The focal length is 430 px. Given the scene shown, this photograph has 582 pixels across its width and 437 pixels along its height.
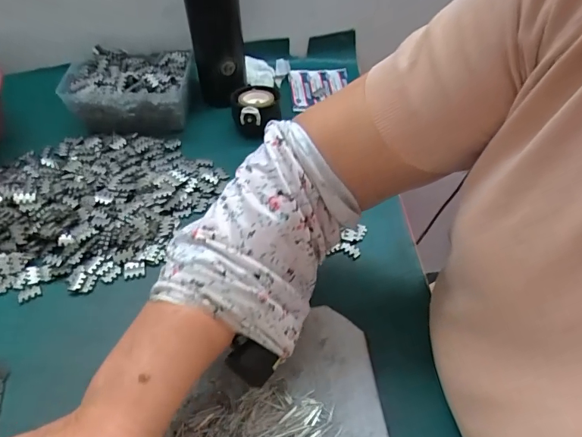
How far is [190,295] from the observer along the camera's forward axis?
0.274 meters

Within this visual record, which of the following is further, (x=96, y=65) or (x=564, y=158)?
(x=96, y=65)

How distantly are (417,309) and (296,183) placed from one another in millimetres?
189

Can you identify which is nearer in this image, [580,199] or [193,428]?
[580,199]

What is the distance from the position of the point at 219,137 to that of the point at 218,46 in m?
0.144

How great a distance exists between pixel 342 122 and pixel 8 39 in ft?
1.953

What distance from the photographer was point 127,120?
1.799 feet

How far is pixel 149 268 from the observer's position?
0.431 metres

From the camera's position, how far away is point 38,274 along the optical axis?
428mm

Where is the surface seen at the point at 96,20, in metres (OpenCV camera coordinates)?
(-0.256, -0.261, 0.572)

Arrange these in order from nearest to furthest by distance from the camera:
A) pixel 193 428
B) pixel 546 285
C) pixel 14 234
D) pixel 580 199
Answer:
pixel 580 199
pixel 546 285
pixel 193 428
pixel 14 234

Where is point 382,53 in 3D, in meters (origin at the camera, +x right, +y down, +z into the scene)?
(0.142, -0.257, 0.676)

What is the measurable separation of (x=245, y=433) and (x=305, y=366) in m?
0.069

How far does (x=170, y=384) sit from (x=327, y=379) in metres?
0.141

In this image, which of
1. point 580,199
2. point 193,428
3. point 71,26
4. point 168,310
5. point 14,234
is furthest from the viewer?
point 71,26

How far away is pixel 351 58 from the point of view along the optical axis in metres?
0.630

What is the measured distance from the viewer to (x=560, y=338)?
8.49 inches

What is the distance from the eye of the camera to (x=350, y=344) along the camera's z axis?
36.8 centimetres

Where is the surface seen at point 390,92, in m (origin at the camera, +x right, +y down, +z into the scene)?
(0.061, -0.076, 0.264)

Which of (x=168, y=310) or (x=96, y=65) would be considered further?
(x=96, y=65)

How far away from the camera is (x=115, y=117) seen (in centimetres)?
54.5

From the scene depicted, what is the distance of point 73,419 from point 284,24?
52.8 cm

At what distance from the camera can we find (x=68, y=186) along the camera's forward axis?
1.583 ft
